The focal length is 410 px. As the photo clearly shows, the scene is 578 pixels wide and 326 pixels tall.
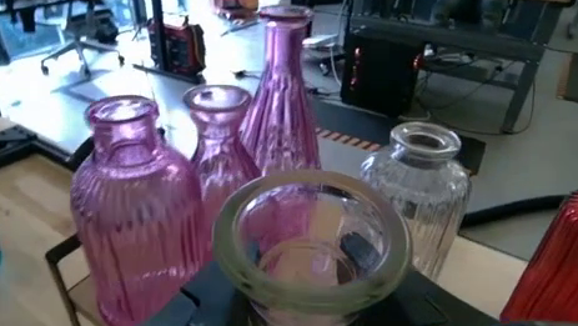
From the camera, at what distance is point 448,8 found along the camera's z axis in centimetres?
279.8

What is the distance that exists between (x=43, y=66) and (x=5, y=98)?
0.552m

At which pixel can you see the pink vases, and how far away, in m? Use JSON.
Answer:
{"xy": [135, 205], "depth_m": 0.166}

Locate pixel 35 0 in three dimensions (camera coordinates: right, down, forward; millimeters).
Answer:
(-1265, -810, 1954)

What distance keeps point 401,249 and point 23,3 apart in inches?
94.26

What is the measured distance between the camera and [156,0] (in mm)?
3071

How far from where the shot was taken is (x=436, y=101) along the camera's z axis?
308.0 centimetres

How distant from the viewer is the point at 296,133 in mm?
275

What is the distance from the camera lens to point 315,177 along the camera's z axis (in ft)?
0.300

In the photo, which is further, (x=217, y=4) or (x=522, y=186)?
(x=217, y=4)

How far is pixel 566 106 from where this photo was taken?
316.0cm

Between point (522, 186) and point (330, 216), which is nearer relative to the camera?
point (330, 216)

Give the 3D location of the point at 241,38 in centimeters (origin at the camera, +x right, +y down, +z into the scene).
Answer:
(-51.6, -132.3, 435.3)

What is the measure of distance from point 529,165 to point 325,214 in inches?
105.36

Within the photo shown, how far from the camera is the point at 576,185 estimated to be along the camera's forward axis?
2.253 meters

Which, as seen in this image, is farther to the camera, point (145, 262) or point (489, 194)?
point (489, 194)

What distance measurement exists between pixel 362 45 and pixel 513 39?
3.007ft

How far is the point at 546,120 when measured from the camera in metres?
2.946
